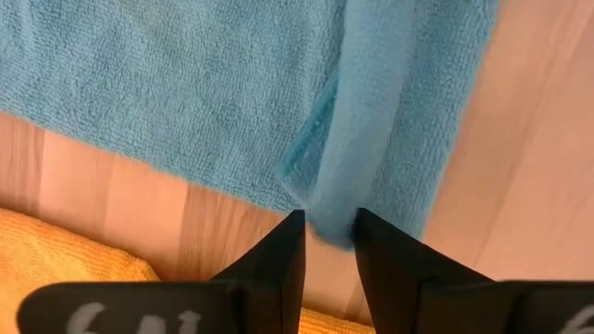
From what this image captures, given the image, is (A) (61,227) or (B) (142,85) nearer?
(B) (142,85)

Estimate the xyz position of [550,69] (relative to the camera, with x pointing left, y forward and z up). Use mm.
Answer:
(-91, 107, 36)

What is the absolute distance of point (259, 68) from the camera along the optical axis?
120 mm

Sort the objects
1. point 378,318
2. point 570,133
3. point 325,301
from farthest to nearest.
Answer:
1. point 325,301
2. point 570,133
3. point 378,318

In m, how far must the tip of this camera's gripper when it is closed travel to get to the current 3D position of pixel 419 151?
0.044

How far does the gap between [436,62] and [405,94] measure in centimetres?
1.5

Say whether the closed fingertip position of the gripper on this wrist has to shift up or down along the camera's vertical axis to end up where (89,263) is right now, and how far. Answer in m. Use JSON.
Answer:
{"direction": "down", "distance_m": 0.027}

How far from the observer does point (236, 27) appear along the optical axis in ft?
0.386

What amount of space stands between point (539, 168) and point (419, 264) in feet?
0.277

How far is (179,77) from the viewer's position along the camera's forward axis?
128 millimetres

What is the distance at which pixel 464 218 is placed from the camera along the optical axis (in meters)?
0.123

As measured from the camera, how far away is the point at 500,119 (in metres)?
0.114

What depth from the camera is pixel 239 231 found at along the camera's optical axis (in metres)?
0.145

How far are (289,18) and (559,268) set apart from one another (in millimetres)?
144

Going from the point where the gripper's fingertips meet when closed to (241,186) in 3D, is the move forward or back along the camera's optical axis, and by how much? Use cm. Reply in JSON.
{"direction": "forward", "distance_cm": 2.6}

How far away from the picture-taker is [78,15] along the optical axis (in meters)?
0.128

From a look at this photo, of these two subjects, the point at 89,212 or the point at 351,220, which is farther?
the point at 89,212

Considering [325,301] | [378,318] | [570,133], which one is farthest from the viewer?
[325,301]

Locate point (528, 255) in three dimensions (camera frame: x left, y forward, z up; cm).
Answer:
(-9.2, 11.9, -3.5)

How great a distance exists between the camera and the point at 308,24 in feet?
0.360

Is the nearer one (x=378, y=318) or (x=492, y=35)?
(x=378, y=318)

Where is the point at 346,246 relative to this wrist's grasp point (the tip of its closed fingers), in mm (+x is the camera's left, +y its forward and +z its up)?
(-8, 3, -10)

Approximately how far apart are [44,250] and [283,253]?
0.501 ft

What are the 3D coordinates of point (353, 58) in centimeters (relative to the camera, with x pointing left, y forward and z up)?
(-1.8, 10.0, 3.7)

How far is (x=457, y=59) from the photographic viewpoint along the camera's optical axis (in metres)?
0.103

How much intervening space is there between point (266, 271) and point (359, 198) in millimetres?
56

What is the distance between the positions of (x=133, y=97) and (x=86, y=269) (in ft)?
0.289
